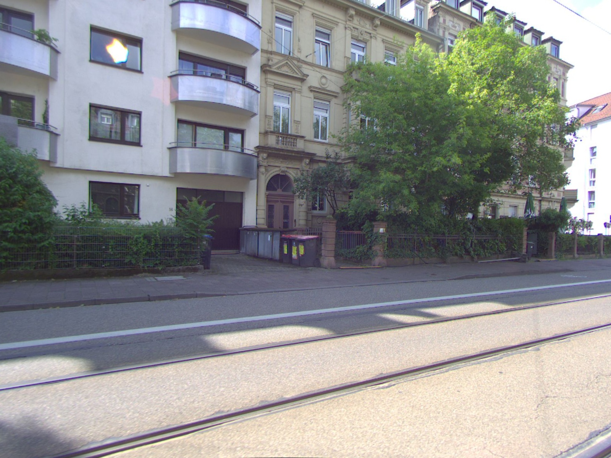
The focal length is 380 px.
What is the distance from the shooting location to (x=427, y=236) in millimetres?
16494

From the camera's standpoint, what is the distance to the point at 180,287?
8.35 meters

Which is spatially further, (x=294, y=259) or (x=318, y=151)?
(x=318, y=151)

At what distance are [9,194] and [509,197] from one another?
3191 centimetres

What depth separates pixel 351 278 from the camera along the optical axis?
11.1 m

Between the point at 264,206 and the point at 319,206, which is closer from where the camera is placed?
the point at 264,206

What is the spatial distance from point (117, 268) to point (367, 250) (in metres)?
9.19

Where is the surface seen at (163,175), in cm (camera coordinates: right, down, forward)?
(-611, -220, 1583)

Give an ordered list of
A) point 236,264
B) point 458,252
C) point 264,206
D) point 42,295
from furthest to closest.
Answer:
point 264,206 → point 458,252 → point 236,264 → point 42,295

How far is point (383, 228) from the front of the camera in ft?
49.5

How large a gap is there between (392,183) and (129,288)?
10.0 meters

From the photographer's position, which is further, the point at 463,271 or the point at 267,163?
the point at 267,163

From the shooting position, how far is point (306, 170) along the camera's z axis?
1996 cm

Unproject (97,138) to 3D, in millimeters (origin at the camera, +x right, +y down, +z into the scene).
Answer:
(-8052, -3364, 14162)

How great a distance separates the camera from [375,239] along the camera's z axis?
14.7 m

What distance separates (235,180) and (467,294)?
11.8 m

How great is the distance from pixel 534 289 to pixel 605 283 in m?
3.55

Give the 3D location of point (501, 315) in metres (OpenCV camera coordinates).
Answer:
(3.49, 1.48, 6.88)

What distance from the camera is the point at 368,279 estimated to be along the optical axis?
11.2m

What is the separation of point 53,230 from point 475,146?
16249 mm

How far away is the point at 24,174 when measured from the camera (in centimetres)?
850

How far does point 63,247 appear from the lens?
9272 mm

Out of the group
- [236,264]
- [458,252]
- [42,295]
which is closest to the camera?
[42,295]
